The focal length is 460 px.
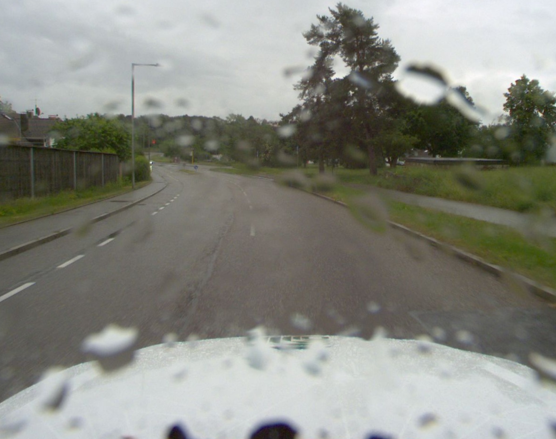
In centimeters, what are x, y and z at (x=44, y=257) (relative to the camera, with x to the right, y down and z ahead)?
(-430, 65, 864)

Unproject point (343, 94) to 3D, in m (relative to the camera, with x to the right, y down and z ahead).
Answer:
(5.17, -9.68, 34.64)

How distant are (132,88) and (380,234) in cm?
2380

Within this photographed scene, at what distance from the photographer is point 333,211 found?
14727 mm

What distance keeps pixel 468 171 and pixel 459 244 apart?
16585 mm

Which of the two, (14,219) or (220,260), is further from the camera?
(14,219)

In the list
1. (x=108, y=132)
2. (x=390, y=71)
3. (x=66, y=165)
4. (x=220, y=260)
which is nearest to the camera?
(x=220, y=260)

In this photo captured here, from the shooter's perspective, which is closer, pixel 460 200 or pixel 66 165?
pixel 460 200

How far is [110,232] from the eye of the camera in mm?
11649

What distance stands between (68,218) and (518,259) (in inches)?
491

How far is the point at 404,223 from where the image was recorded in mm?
10658

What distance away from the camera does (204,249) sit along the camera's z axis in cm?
881

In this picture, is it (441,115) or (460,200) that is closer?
(460,200)

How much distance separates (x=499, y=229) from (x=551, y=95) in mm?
41688

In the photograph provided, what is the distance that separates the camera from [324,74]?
163 ft

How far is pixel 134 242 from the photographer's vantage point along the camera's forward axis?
10.1 meters

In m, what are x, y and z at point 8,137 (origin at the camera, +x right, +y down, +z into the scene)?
(-26.47, -8.05, 44.86)

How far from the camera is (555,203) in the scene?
487 inches

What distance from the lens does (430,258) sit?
7.38m

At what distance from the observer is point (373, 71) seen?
36.5 metres

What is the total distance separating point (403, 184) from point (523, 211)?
978 cm

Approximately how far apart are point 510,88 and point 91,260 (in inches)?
1924

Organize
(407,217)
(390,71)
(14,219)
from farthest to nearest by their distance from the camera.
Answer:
(390,71), (14,219), (407,217)
